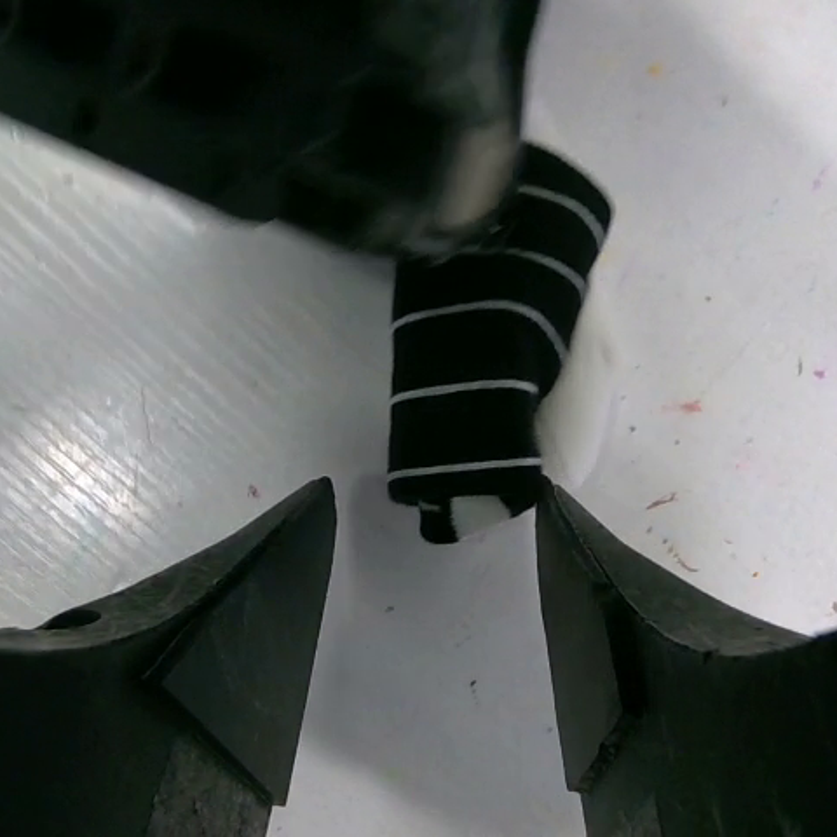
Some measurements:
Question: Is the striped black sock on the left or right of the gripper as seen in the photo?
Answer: Right.

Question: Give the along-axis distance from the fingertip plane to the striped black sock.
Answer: Roughly 2.6 cm.

